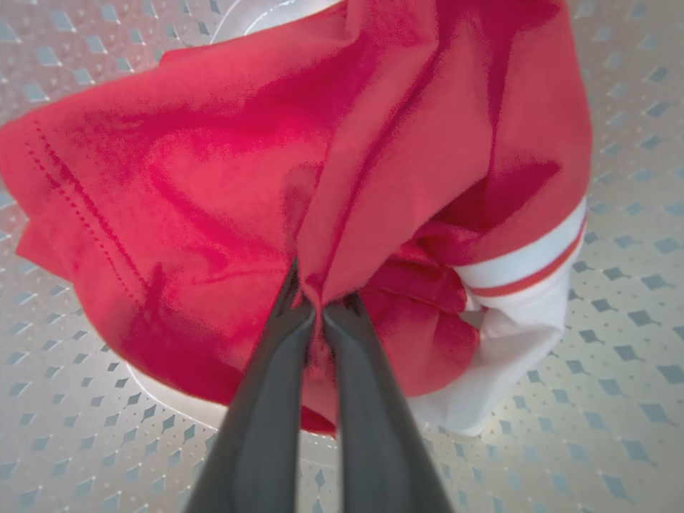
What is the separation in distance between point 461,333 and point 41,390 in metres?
0.167

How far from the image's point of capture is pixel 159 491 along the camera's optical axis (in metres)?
0.143

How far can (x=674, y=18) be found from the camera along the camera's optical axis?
0.390ft

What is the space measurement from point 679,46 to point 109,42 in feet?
0.645

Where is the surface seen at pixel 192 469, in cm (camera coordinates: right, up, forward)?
(-7.0, -10.2, 16.0)

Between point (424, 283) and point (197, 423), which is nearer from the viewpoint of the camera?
point (424, 283)

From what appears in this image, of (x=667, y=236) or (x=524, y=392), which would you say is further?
(x=524, y=392)

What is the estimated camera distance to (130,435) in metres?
0.153

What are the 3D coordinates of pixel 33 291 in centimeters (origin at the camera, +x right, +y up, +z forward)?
(-11.1, -1.3, 11.3)

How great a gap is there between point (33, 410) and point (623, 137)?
0.251 m

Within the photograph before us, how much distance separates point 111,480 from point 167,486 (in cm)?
2.4

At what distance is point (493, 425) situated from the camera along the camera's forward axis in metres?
0.166

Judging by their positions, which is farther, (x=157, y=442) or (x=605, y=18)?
(x=157, y=442)

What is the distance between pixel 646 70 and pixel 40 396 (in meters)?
0.261

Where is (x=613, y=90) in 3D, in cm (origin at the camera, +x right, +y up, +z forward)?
(11.1, 6.8, 14.6)

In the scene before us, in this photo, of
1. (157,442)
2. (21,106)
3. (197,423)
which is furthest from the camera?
(197,423)

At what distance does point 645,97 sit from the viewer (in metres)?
0.135

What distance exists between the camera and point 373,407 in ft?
0.209

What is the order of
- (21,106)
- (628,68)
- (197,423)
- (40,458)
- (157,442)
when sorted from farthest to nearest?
1. (197,423)
2. (157,442)
3. (628,68)
4. (40,458)
5. (21,106)

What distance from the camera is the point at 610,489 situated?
11.6 cm

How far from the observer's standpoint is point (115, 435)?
147 millimetres

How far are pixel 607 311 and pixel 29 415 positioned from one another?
22.0 cm

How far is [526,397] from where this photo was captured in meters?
0.157
